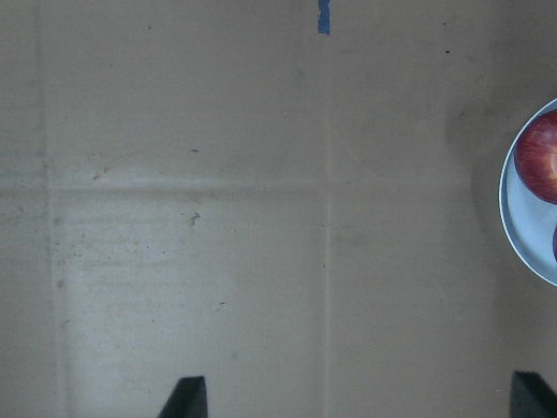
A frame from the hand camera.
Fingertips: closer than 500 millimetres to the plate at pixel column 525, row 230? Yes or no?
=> Yes.
